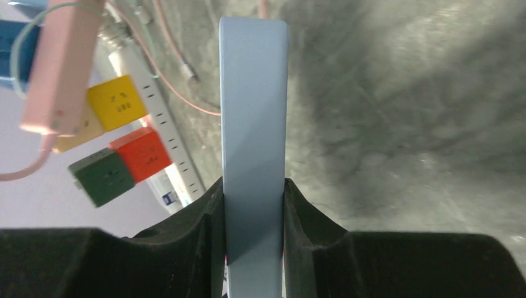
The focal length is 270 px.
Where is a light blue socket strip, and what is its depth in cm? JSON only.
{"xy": [252, 37], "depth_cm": 9.9}
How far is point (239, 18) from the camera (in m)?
0.098
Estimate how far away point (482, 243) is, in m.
0.032
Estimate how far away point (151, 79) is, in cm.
37.1
